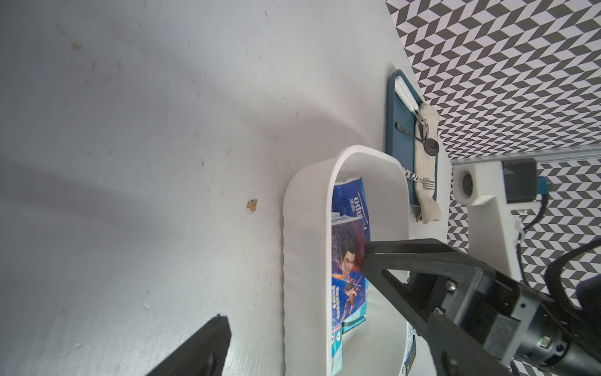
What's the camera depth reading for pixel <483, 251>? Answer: 6.5in
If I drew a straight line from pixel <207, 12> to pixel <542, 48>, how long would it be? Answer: 23.1in
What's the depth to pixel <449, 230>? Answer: 29.9in
